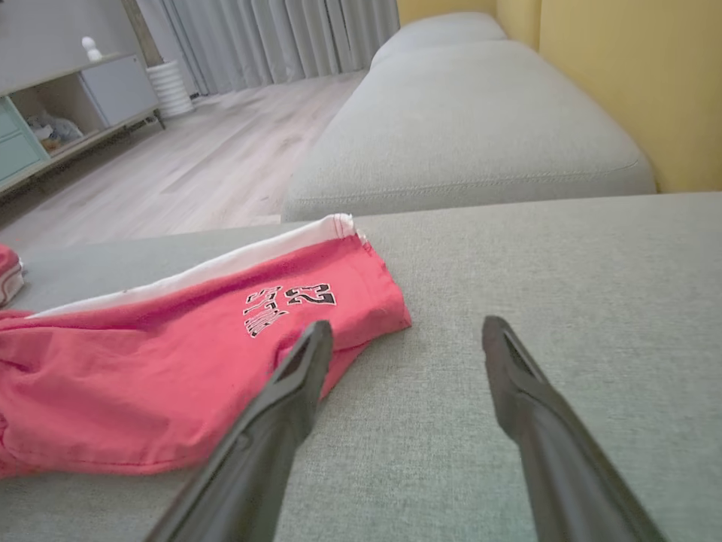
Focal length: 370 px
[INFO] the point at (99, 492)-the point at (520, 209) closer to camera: the point at (99, 492)
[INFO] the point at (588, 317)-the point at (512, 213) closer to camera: the point at (588, 317)
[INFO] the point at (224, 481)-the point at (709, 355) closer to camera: the point at (224, 481)
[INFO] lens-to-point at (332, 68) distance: 352.5 cm
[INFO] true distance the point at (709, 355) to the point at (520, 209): 20.3 cm
